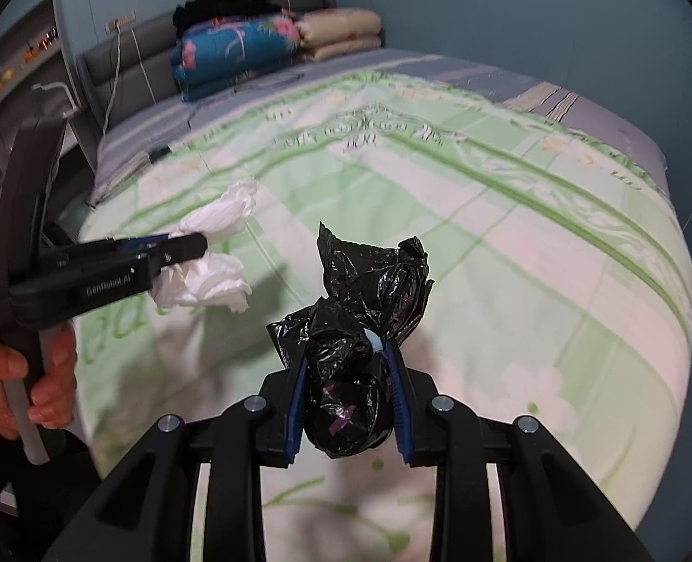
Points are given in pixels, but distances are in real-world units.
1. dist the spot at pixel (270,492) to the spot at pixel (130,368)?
17.7 cm
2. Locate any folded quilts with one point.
(236,53)
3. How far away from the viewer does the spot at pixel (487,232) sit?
27.0 cm
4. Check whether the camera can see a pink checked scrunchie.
nope
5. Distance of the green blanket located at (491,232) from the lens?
26.9 cm
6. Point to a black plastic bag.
(359,345)
